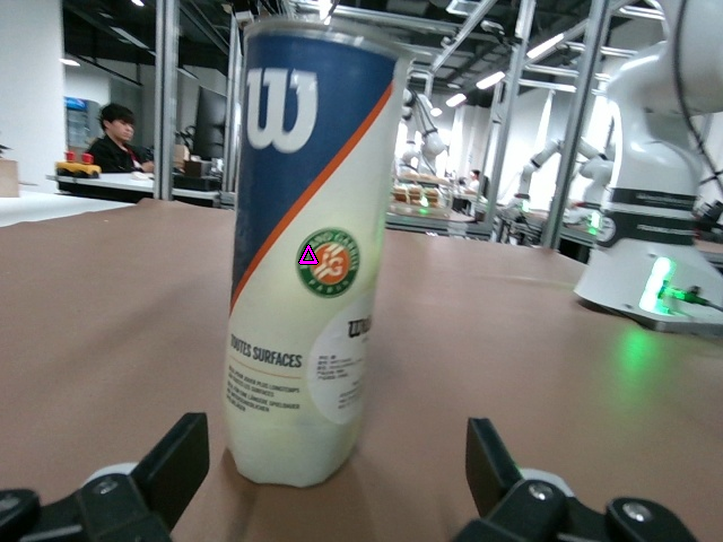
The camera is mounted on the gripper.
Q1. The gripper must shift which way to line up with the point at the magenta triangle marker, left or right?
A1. left

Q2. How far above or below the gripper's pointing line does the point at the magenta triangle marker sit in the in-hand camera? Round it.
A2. up 7 cm

